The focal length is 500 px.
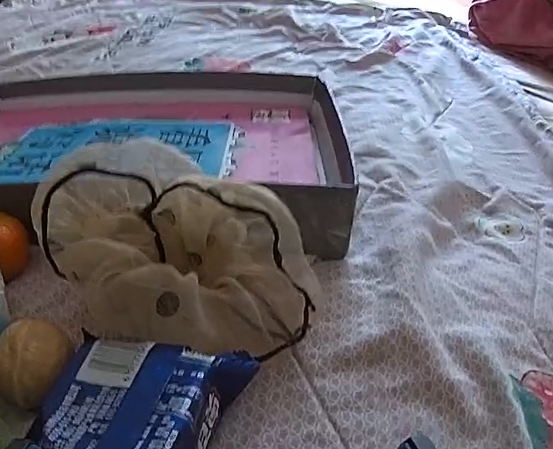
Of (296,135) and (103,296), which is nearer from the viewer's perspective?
(103,296)

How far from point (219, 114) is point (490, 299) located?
26.4 centimetres

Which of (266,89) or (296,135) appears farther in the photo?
(266,89)

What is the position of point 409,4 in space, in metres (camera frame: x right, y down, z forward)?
(0.309, -0.511, 1.042)

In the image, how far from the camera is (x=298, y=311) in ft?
0.599

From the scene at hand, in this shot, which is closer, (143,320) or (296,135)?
(143,320)

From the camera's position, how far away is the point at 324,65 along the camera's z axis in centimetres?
58.4

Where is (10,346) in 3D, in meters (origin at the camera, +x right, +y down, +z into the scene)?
(-0.095, 0.041, 0.156)

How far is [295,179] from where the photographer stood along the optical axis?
299 millimetres

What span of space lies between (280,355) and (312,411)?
0.027 meters

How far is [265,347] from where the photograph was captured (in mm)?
173

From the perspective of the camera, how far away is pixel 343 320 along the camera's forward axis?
0.204m

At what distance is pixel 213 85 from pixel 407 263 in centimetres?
26.9

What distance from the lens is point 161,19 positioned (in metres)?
0.737

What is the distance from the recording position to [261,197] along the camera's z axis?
200 millimetres

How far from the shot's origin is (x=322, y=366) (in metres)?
0.183

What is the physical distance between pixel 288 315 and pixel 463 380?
0.074 metres

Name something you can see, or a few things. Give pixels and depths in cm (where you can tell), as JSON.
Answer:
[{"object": "tan ball", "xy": [30, 363], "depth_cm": 15.4}, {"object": "pink sheet", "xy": [473, 326], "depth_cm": 20.7}, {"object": "shallow grey box", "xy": [335, 220], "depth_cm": 23.6}, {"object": "cream scrunchie", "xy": [172, 261]}, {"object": "blue packet", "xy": [148, 432], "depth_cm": 13.0}]
